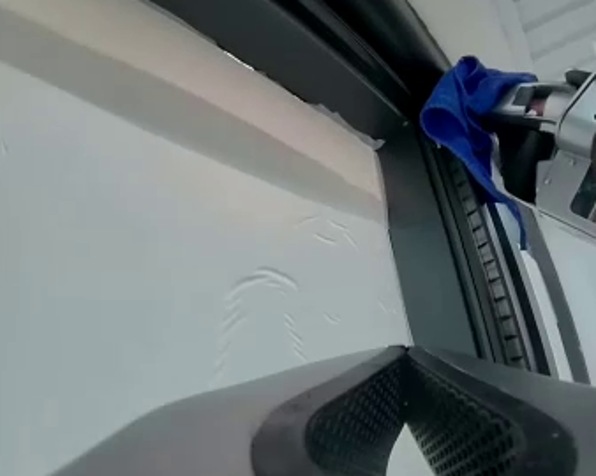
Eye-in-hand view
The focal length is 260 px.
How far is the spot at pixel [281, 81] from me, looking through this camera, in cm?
Roughly 20.5 centimeters from the viewpoint.
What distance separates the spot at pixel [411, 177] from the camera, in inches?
Depth: 9.2 inches.
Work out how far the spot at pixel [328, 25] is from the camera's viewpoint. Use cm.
15.0 centimeters, roughly.
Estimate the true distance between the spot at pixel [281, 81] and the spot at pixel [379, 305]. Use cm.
The distance is about 19.7 centimeters.
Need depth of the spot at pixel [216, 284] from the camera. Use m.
Roughly 0.132 meters from the viewpoint.
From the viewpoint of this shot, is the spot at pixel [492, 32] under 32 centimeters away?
no
